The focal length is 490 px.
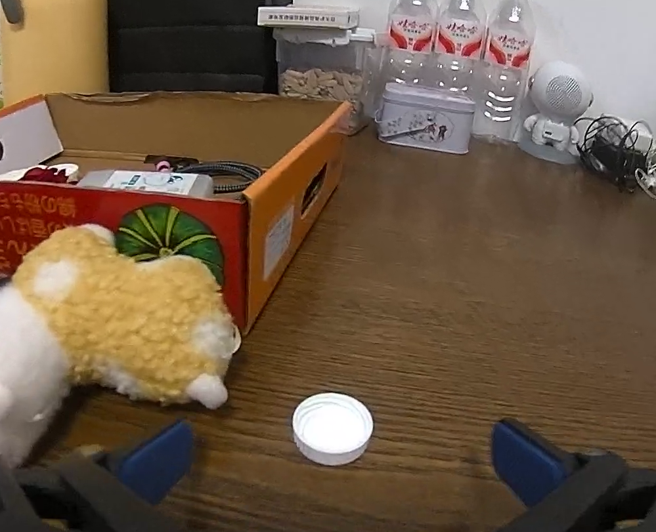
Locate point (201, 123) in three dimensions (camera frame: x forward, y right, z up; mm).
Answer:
(420, -114, 130)

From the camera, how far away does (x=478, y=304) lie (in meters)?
0.272

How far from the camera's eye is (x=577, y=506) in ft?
0.212

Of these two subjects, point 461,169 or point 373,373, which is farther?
point 461,169

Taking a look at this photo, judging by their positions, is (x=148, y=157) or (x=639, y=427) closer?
(x=639, y=427)

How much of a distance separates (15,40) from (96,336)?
471 mm

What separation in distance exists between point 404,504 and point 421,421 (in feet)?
0.139

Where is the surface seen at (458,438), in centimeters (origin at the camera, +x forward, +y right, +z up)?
(18.4, 5.3, -6.9)

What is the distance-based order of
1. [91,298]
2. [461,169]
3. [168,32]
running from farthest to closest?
[168,32], [461,169], [91,298]

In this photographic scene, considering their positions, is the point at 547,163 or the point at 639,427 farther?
the point at 547,163

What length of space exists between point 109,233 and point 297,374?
105 millimetres

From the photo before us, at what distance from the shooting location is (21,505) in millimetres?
61

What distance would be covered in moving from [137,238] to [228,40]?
422mm

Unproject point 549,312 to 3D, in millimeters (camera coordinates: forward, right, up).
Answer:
(270, 132, -26)

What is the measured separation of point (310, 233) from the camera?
333mm

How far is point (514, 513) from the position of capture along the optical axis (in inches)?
5.98

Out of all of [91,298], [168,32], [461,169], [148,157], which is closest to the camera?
[91,298]

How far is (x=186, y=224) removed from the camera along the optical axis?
0.202 meters

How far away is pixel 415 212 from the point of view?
380 millimetres

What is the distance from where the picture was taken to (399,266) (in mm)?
302

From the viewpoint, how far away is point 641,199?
501 millimetres

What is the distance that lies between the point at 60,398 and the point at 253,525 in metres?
0.088

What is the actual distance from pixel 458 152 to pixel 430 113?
2.22 inches
